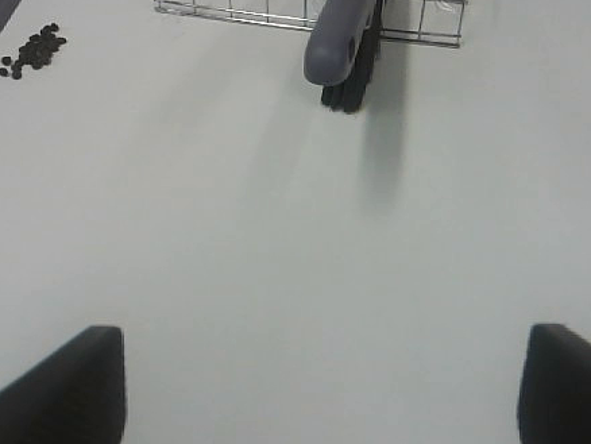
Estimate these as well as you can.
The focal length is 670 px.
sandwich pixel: can't see any sandwich
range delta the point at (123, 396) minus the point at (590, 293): -0.315 metres
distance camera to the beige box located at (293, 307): not in view
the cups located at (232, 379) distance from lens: not in the image
